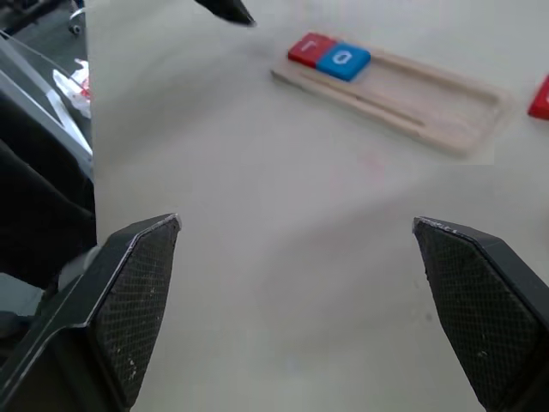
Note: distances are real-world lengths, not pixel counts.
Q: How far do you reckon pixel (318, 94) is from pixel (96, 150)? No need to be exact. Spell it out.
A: Eight inches.
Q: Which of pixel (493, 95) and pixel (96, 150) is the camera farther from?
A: Pixel (96, 150).
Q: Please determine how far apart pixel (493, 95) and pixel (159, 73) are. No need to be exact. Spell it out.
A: Eleven inches.
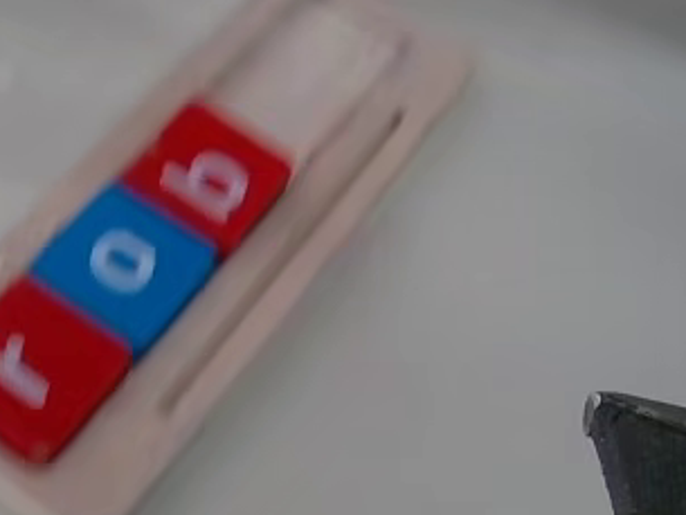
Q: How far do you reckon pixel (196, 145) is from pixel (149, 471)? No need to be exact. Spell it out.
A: Three inches.
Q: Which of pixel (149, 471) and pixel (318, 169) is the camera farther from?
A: Pixel (318, 169).
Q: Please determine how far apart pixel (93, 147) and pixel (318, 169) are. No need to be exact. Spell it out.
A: Two inches.
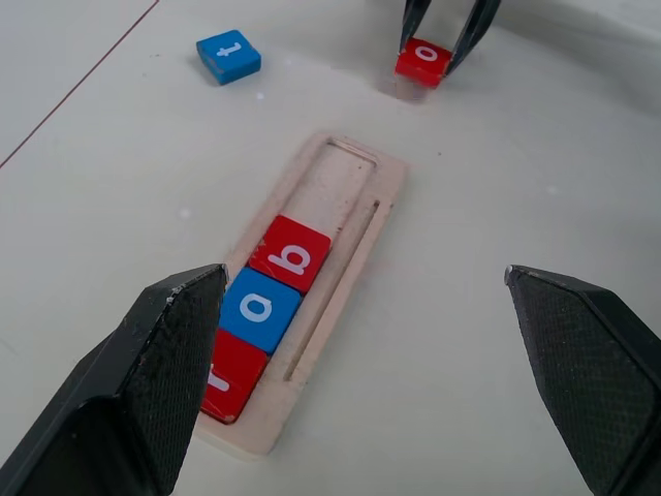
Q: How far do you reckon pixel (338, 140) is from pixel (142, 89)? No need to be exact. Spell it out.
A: Five inches.
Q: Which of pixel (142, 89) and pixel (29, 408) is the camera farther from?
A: Pixel (142, 89).
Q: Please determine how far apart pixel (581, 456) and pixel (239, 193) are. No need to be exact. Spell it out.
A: Seven inches.
